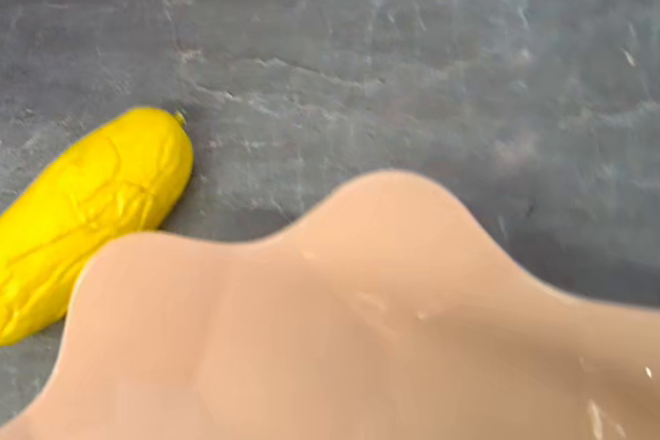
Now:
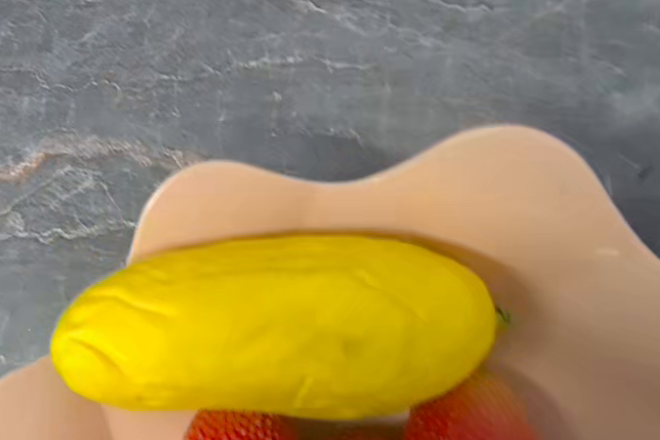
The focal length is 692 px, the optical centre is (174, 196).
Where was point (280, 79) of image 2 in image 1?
[204, 163]
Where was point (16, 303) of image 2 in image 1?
out of view
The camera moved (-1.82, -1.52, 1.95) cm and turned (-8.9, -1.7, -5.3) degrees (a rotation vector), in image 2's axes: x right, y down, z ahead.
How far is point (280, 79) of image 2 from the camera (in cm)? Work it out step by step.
Same point in image 1: (204, 163)
Lens distortion: small, but non-square pixels can throw off triangulation
Depth by eye ≈ 29.4 cm
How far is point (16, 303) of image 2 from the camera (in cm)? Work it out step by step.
Same point in image 1: out of view, so can't triangulate
Depth by eye ≈ 29.6 cm
